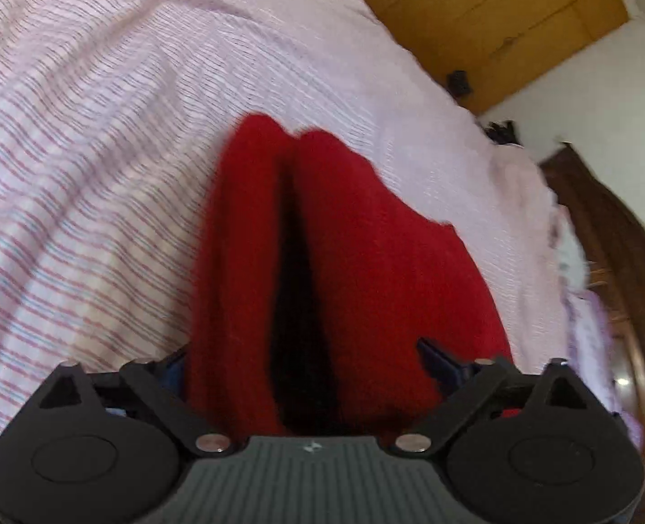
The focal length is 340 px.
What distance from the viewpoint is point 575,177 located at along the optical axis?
1537mm

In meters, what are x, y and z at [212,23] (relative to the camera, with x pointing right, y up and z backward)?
(-0.103, 0.229, -0.253)

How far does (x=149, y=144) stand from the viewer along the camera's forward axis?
162 mm

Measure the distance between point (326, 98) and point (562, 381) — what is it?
1.105 feet

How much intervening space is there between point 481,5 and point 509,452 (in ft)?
8.894

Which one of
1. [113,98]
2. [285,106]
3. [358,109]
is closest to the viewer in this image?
[113,98]

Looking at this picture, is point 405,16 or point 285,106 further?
point 405,16

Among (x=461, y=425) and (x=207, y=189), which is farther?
(x=207, y=189)

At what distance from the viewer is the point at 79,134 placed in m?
0.126

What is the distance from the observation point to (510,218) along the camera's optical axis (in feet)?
2.734

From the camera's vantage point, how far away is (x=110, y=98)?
146 mm

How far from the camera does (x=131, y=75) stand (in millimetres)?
163

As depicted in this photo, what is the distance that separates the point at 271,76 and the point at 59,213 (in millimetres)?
237

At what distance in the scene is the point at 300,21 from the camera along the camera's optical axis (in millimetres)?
408

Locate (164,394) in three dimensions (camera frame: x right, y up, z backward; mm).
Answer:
(-40, -34, -75)

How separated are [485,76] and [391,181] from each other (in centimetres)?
255.6

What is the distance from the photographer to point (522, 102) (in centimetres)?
215.1
